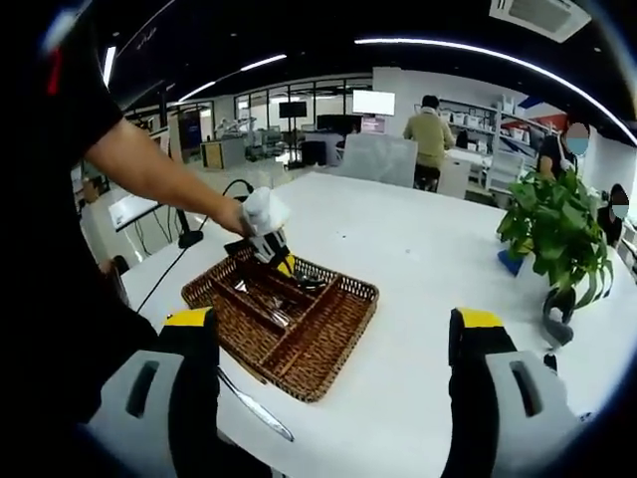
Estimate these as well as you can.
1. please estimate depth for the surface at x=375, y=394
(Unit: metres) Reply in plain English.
The distance from the camera to the surface at x=375, y=394 is 0.236 metres.
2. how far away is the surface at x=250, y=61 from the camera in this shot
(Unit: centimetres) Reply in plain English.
From the viewpoint of this photo, the surface at x=250, y=61 is 350.9 centimetres away.
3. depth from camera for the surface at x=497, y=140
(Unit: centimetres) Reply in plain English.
The surface at x=497, y=140 is at a depth of 302.7 centimetres.
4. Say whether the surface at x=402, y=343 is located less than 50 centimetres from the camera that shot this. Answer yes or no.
yes
